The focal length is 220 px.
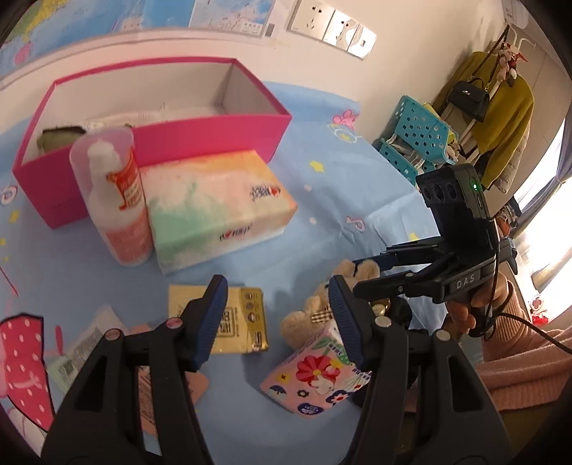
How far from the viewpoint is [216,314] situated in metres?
0.09

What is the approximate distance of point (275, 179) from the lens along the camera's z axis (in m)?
0.20

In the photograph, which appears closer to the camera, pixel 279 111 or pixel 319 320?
pixel 319 320

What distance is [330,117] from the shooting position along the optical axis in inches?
19.77

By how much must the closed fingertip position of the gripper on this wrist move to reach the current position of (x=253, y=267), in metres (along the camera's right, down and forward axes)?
(-0.022, 0.005, 0.072)

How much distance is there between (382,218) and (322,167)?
0.407ft

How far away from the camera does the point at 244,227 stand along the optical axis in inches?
6.82

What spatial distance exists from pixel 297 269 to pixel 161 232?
0.442 ft

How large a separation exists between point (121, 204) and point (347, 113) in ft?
1.92

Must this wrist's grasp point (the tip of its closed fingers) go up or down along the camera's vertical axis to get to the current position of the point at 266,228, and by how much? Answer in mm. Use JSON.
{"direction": "up", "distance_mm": 32}

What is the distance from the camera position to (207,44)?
0.813ft

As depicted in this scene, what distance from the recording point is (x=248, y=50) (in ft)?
0.96

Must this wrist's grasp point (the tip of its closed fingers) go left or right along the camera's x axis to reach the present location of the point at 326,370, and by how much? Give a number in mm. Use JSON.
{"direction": "right", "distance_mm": 31}

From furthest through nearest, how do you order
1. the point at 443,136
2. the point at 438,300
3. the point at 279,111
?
1. the point at 443,136
2. the point at 279,111
3. the point at 438,300

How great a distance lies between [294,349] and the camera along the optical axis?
0.548 feet

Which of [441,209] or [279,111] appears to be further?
[279,111]

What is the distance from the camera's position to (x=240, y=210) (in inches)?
6.63

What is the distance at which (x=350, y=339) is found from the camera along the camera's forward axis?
75 mm

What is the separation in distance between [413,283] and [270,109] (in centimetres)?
23.6

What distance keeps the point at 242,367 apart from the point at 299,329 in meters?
0.06

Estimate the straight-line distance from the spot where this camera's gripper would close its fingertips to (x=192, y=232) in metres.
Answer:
0.07

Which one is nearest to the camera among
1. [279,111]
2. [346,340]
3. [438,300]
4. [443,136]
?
[346,340]

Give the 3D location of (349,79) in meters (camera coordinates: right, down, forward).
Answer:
(0.188, -0.378, 0.460)

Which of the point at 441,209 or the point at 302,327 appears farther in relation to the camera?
the point at 441,209

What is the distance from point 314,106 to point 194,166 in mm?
385

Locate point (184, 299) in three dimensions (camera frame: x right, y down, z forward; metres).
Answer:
(-0.067, 0.054, 0.142)

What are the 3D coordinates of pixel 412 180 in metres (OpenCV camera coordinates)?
(0.518, -0.171, 0.716)
